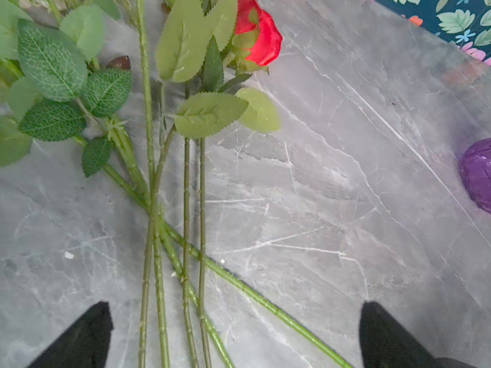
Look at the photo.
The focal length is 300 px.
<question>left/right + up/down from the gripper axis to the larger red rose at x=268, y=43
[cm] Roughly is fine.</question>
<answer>right by 3, up by 5</answer>
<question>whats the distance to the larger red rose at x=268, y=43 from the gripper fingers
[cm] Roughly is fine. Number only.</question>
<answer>24</answer>
